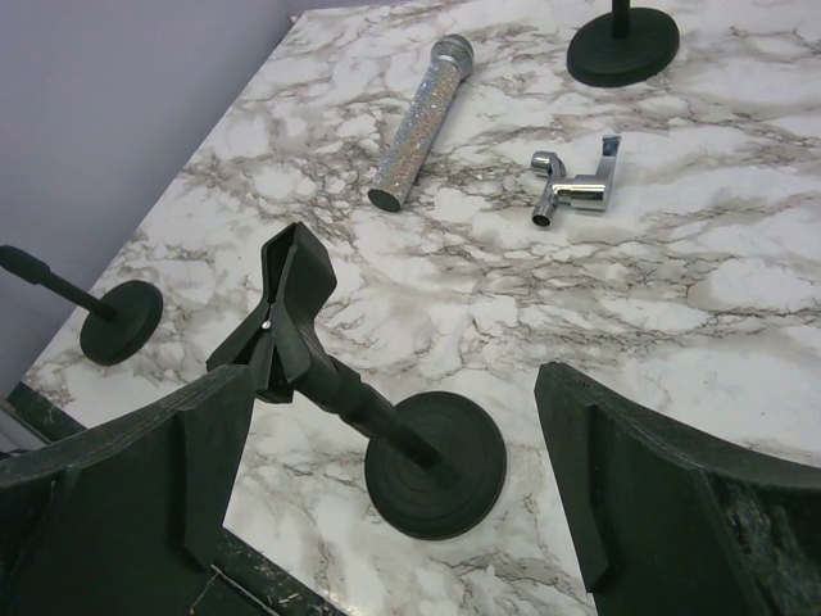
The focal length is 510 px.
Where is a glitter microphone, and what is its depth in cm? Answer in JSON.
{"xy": [452, 54], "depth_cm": 56.8}
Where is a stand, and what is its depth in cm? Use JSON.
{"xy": [434, 458], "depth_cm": 36.5}
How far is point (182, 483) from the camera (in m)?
0.10
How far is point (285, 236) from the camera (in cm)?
21.8
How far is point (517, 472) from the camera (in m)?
0.36
